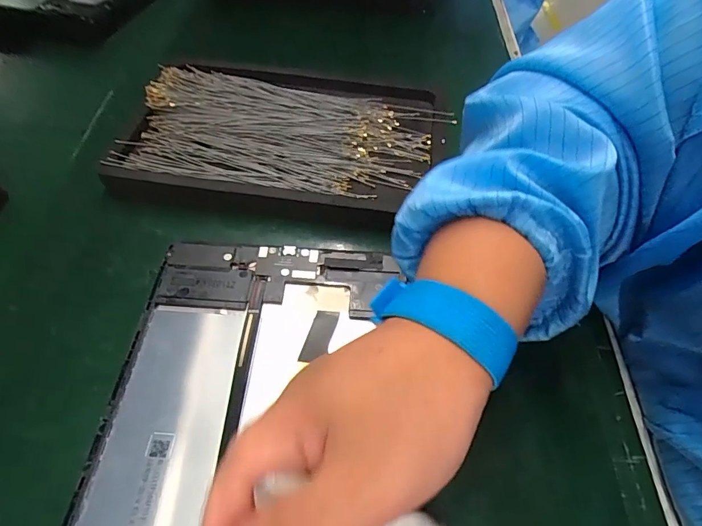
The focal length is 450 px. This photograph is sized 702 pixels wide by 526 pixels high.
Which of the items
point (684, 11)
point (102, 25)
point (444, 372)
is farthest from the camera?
point (102, 25)

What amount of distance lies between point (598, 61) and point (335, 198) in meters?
0.17

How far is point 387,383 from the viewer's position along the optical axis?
0.15 m

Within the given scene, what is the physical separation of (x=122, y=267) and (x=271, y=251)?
0.11m

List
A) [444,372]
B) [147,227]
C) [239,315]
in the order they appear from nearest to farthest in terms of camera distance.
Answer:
1. [444,372]
2. [239,315]
3. [147,227]

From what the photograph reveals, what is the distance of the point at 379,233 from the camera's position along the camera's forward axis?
31.6 cm

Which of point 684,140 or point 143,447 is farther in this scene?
point 143,447

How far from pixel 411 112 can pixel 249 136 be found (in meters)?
0.13

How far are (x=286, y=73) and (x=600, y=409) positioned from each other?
1.157 feet

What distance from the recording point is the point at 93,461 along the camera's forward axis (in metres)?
0.20

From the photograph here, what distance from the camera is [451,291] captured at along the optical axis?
0.540 ft

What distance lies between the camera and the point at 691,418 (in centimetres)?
21.0

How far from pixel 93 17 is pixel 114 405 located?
444 mm

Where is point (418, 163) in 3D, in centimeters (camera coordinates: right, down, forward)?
(5.2, -7.7, 34.5)

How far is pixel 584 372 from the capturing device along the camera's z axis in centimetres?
26.1

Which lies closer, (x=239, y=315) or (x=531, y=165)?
(x=531, y=165)

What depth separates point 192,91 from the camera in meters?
0.38

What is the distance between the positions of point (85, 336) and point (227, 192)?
12.7 centimetres

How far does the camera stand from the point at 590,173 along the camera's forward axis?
0.17 m

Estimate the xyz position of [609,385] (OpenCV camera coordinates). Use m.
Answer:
(0.148, 0.070, 0.255)

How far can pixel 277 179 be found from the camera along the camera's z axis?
33.1cm

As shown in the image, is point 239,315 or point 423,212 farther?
point 239,315

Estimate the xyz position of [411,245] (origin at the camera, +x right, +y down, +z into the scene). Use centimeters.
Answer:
(3.0, -0.9, 22.1)
